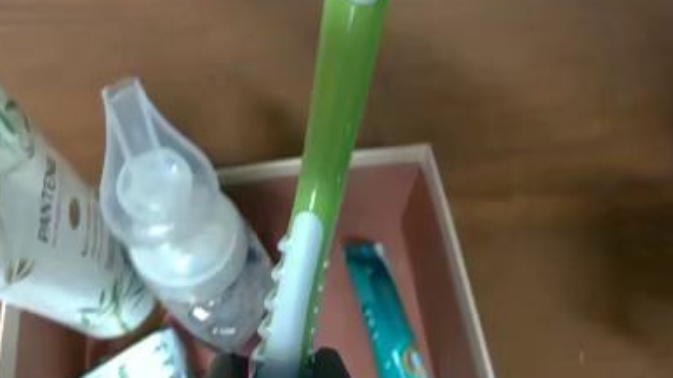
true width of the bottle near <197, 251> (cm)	3.2
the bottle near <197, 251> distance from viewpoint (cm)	19.4
